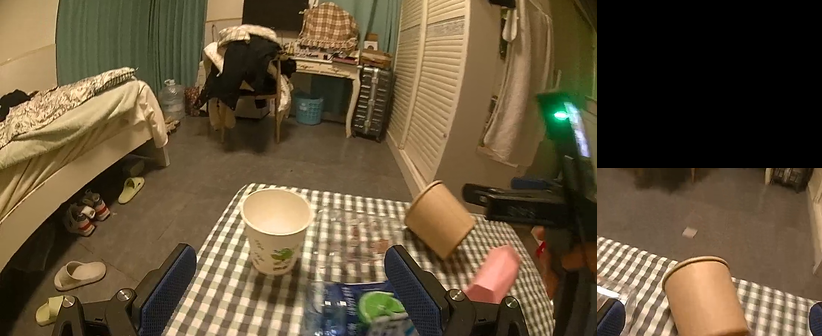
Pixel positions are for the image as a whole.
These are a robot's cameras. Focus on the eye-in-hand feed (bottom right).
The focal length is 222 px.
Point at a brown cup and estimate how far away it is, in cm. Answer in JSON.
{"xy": [706, 305], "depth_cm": 20.9}
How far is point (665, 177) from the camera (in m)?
1.871
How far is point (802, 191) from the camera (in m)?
2.083
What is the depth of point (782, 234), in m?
1.409
